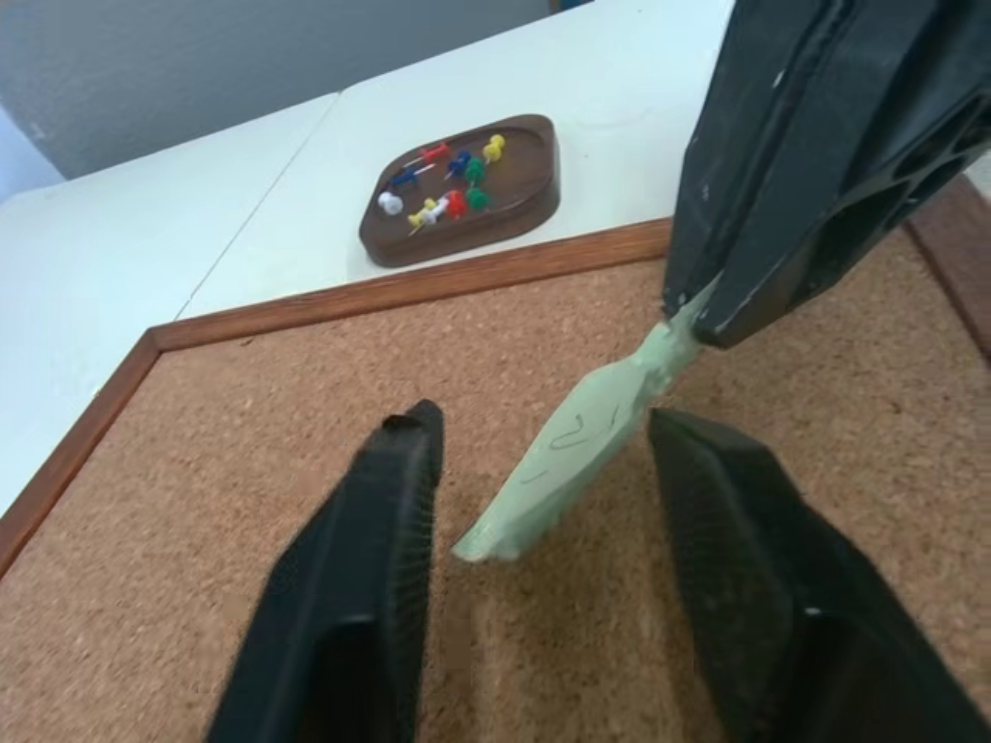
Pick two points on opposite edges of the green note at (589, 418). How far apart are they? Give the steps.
Physical size ≈ 1.3 cm
Edges: (566, 398), (620, 445)
Apparent size = √((620 − 566)² + (445 − 398)²) = 72 px
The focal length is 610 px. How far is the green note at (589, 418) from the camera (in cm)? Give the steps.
Depth = focal length × physical size / apparent size = 610 × 1.3 / 72 = 11.0 cm
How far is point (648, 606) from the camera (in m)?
0.112
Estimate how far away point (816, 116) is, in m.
0.070
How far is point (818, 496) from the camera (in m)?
0.115
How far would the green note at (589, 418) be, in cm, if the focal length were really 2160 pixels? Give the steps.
Depth = focal length × physical size / apparent size = 2160 × 1.3 / 72 = 39.0 cm
